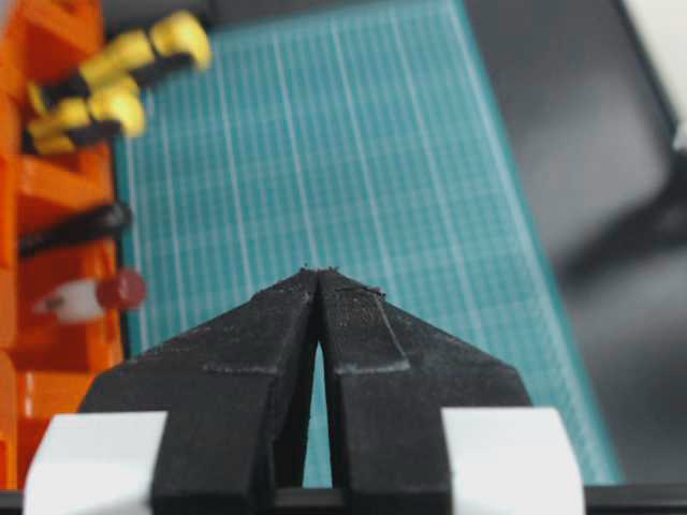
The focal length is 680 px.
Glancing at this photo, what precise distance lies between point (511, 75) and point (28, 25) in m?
0.358

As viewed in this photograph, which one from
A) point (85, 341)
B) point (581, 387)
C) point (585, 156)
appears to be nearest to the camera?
point (85, 341)

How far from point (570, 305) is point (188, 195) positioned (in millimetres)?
291

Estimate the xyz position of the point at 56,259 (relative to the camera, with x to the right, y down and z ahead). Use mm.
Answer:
(-140, 3, 348)

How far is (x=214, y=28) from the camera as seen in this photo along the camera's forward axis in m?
0.589

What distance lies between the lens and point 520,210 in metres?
0.498

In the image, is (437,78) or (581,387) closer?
(581,387)

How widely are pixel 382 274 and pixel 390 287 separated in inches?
0.43

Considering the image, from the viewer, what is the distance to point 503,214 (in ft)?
1.631

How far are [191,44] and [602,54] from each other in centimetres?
37.3

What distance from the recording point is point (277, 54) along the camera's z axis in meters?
0.569

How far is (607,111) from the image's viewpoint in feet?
1.727

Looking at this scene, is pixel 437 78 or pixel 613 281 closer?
pixel 613 281

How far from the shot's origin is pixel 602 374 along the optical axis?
451 millimetres

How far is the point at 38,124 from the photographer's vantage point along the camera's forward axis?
1.169ft

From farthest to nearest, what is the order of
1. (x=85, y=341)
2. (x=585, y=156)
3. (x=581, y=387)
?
(x=585, y=156) → (x=581, y=387) → (x=85, y=341)

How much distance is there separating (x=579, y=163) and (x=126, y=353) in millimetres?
359

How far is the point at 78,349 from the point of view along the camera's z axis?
0.328m

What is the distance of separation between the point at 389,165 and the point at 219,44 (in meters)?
0.186

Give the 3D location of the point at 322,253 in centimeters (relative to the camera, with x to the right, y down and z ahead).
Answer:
(-0.6, 0.0, 49.7)

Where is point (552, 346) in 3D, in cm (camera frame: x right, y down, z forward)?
(14.9, 6.2, 45.9)

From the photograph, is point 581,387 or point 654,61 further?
point 654,61

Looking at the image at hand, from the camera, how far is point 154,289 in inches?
19.57
